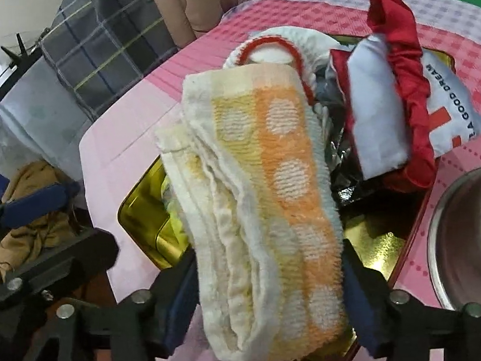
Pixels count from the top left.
1. the towel near x=243, y=157 how wide
Give it in centimetres.
5.8 centimetres.
2. depth from camera for the metal bowl near x=479, y=245
Give it in centimetres.
10.5 centimetres.
